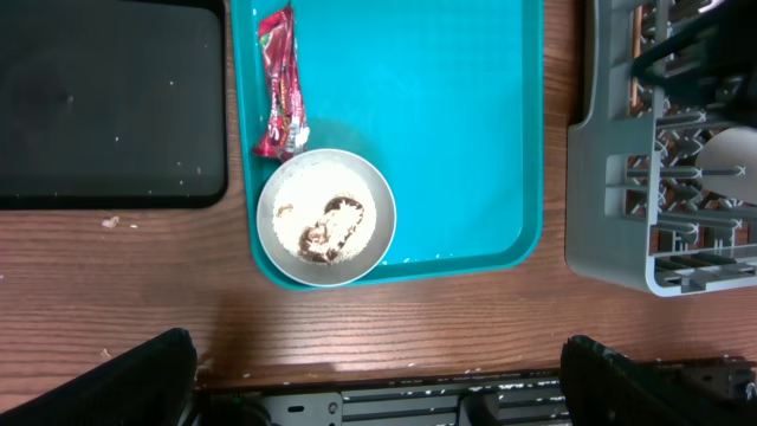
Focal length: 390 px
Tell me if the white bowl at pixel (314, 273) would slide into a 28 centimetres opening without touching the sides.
Yes
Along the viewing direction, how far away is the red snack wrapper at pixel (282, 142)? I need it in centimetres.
The depth is 32.8 centimetres.
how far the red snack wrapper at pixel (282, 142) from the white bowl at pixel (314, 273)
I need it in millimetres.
Close to 119 millimetres.
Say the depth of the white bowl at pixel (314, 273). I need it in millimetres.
That's 346 millimetres.
